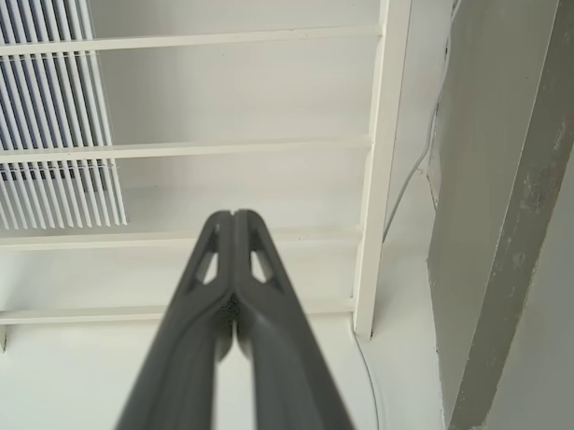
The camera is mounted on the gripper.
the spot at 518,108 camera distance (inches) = 28.1
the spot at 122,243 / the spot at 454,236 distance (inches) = 25.9
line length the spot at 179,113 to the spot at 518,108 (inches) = 26.1
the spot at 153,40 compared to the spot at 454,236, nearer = spot at 153,40
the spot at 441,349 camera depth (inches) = 41.4
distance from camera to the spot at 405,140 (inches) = 42.1
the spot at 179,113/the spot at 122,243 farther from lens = spot at 179,113
